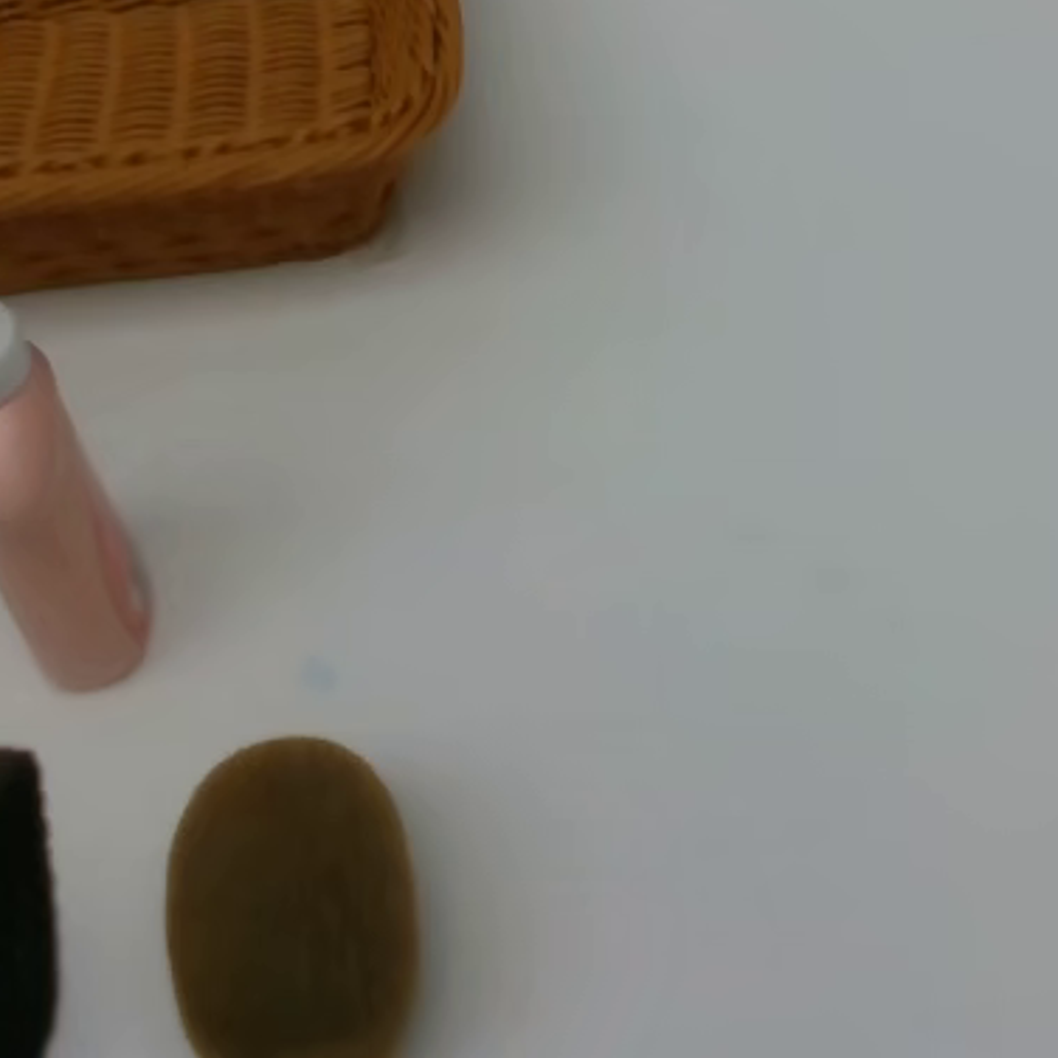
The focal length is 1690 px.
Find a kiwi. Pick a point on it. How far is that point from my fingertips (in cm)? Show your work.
Where the fingertips would meet: at (608, 830), depth ~ 12.0 cm
Kiwi: at (288, 893), depth ~ 36.6 cm
Ahead = object depth - fingertip depth = 36.6 - 12.0 = 24.6 cm
Right of the fingertips ~ -5.9 cm
Down from the fingertips ~ 7.6 cm
Distance = sqrt(ahead**2 + right**2 + down**2) = sqrt(24.6**2 + (-5.9)**2 + 7.6**2) = 26.4 cm
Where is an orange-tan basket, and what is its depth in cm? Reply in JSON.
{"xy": [40, 49], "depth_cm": 62.7}
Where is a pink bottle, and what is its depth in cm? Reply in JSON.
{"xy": [29, 496], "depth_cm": 38.4}
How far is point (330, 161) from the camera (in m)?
0.479
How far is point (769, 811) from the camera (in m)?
0.405
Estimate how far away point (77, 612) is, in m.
0.421
